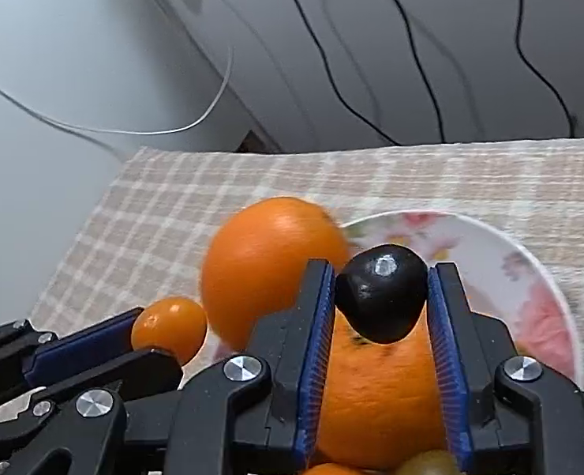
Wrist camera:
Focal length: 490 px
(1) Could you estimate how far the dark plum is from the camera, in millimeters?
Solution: 123
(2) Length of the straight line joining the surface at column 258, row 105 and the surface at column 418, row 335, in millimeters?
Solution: 559
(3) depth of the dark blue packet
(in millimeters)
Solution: Not in the image
